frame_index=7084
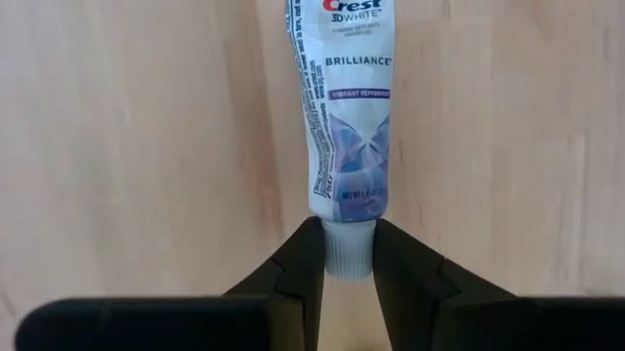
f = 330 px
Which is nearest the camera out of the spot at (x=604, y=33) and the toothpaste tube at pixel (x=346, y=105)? toothpaste tube at pixel (x=346, y=105)
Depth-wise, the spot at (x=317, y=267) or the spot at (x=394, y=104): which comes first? spot at (x=317, y=267)
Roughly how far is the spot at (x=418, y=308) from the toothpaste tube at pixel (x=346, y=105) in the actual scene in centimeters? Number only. 5.1
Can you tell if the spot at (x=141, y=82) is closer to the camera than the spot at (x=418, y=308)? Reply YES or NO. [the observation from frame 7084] NO
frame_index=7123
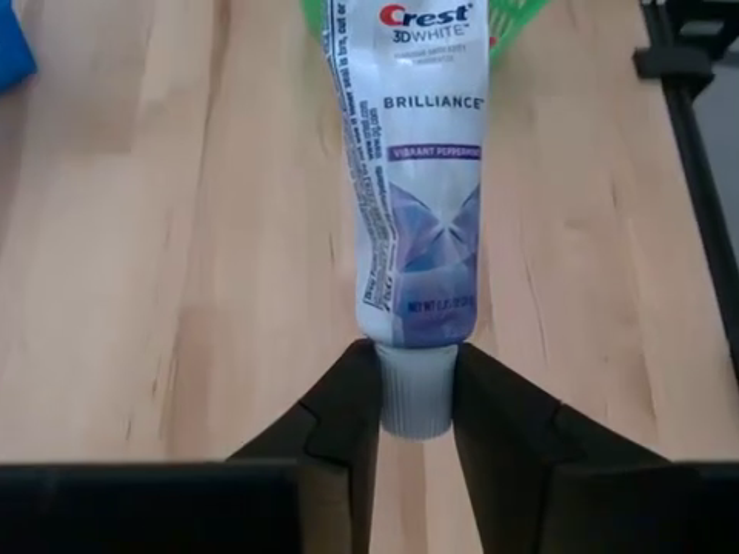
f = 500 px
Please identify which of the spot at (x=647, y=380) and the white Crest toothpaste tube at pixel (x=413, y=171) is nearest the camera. white Crest toothpaste tube at pixel (x=413, y=171)
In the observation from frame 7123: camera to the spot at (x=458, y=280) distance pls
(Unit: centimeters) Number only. 9.0
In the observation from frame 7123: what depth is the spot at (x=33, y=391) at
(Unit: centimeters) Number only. 26.9
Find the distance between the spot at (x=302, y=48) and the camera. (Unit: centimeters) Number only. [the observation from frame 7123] 36.3
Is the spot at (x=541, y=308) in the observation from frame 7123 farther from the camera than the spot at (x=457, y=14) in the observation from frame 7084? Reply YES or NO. YES
